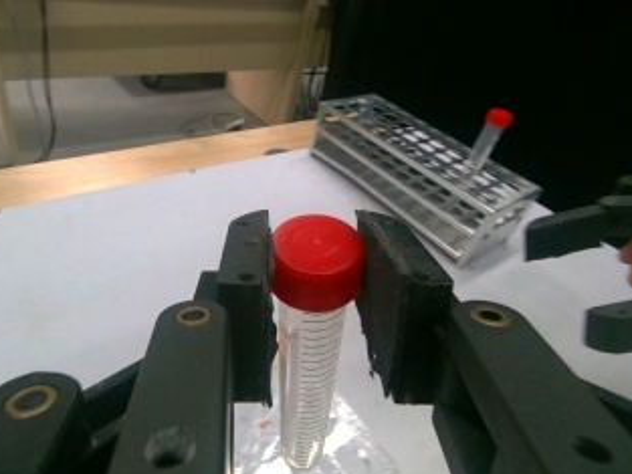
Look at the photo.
> Which image direction, right or left, takes a centred tool toward the metal rack at pixel (427,176)?
right
> To centre the metal rack at pixel (427,176), which direction would be productive to pan, left or right?
right
